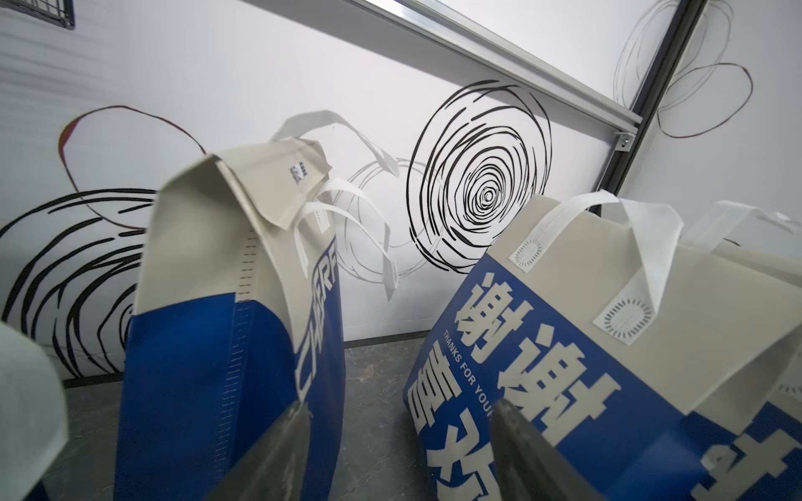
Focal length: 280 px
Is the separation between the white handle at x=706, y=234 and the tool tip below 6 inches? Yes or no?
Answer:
No
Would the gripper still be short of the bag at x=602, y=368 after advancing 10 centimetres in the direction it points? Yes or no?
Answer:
No
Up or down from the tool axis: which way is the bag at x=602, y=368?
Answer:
down
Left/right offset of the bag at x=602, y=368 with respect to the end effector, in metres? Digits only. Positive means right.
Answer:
0.127
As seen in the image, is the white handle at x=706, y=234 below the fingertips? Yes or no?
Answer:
No
